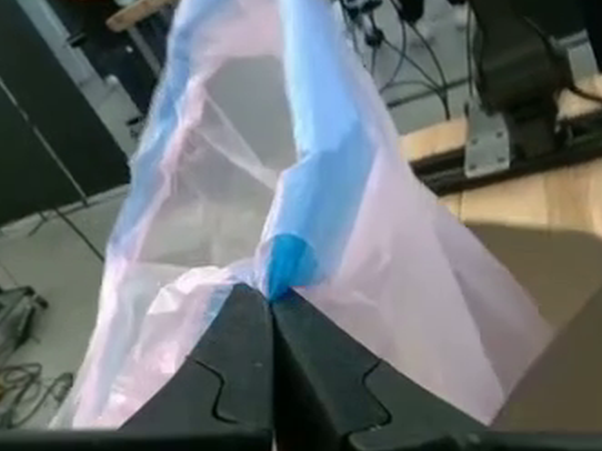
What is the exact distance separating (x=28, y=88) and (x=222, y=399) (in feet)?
12.005

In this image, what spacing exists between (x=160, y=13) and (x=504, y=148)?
2371 mm

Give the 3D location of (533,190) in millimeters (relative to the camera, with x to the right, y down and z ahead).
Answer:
(251, -39, 682)

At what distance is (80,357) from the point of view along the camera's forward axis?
7.794ft

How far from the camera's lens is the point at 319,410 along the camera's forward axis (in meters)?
0.070

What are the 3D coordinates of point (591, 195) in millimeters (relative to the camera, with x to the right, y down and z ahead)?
(290, -31, 635)

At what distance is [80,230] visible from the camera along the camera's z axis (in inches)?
140.46

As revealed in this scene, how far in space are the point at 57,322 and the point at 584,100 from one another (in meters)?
2.571

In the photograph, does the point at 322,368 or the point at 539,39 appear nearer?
the point at 322,368

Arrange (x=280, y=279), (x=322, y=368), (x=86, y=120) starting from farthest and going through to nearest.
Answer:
(x=86, y=120), (x=280, y=279), (x=322, y=368)

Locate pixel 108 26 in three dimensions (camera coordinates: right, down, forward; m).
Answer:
(-0.894, -0.924, 2.612)

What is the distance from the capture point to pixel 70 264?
3208 millimetres

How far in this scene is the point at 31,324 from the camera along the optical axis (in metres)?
2.832

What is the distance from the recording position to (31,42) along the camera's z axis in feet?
10.155

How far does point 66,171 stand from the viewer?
3.587m

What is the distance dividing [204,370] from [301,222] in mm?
51

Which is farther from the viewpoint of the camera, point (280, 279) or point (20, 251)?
point (20, 251)

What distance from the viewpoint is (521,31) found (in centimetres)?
60.2

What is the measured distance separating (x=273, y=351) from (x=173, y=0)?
263.1 cm

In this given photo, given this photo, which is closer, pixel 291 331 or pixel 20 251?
pixel 291 331

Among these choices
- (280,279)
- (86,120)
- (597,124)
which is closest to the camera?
(280,279)

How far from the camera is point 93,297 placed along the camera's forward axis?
2.766 meters

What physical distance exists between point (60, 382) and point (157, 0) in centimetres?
164.9
